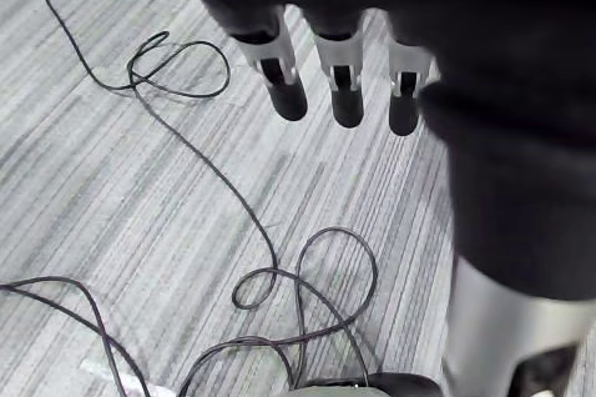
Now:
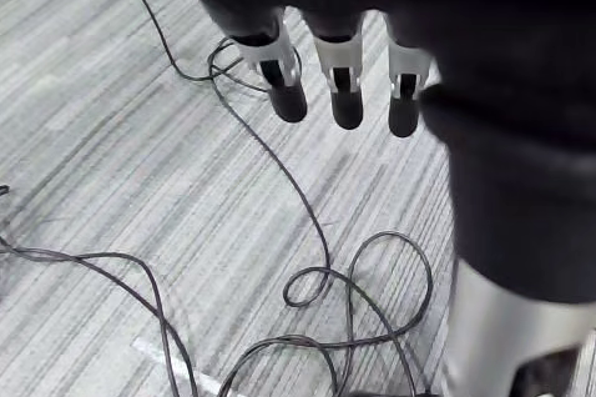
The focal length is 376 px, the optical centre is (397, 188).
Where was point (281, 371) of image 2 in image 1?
[236, 372]
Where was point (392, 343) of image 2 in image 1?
[343, 332]
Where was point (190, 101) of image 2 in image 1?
[112, 112]
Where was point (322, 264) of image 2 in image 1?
[269, 264]
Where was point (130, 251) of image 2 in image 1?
[65, 273]
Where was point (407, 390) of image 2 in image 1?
[359, 372]
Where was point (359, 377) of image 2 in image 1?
[314, 367]
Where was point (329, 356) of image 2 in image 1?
[283, 352]
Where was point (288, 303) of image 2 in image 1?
[238, 307]
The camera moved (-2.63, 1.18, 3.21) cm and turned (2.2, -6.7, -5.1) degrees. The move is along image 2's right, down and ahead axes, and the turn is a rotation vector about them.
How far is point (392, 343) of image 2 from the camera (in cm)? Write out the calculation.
Match in image 1: (343, 332)
Lens distortion: small
Corrected for the turn = (343, 332) rotated by (-2.2, 6.7, 5.1) degrees = (374, 343)
Disparity in x = 374 - 392 = -18 px
Pixels from centre = 374 - 397 = -23 px
Depth = (focal length * move right - pixels from centre * move ahead) / disparity = (376 * (-2.63) - (-23) * 3.21) / (-18) = (-988.88 - (-73.83)) / (-18) = -915.05 / (-18) = 50.8 cm
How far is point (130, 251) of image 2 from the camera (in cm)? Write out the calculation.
Match in image 1: (65, 273)
Lens distortion: small
Corrected for the turn = (65, 273) rotated by (-2.2, 6.7, 5.1) degrees = (128, 254)
Disparity in y = 254 - 251 = 3 px, too small to triangulate
Depth ≈ 57.8 cm
